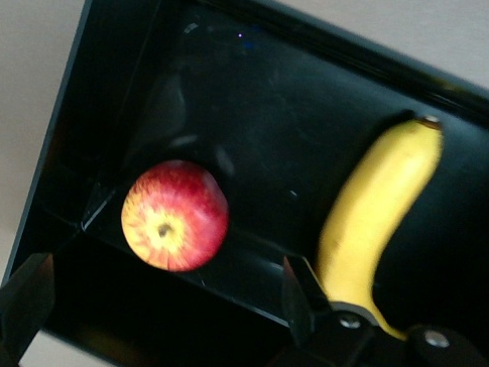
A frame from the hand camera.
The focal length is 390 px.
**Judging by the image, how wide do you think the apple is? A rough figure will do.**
7 centimeters, roughly.

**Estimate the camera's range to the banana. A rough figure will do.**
It's roughly 25 centimeters from the lens.

